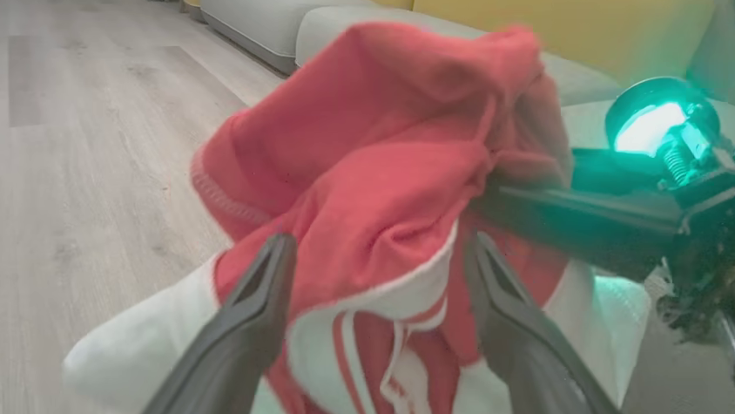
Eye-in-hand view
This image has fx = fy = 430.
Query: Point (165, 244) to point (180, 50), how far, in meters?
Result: 1.729 m
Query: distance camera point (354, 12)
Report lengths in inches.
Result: 64.8 in
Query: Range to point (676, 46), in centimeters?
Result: 136.6 cm
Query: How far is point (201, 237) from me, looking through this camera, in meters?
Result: 0.967 m
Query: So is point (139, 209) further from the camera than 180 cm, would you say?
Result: No
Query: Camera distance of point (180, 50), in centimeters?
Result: 228.6 cm
